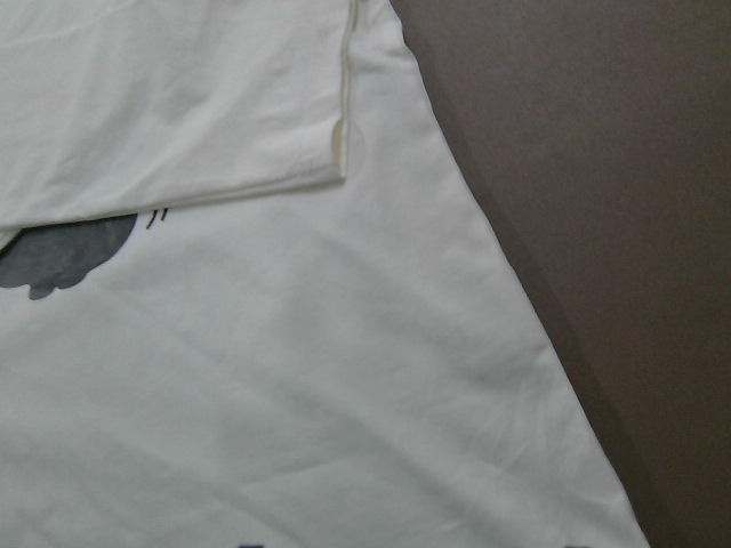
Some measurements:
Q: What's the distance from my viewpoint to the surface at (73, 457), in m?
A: 0.278 m
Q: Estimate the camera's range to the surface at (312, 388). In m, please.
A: 0.238 m
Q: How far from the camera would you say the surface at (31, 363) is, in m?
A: 0.300 m
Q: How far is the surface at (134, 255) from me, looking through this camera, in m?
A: 0.289 m
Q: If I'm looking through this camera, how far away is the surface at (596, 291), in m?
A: 0.204 m
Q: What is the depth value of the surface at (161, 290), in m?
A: 0.278 m
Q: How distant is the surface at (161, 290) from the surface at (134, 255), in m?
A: 0.029 m
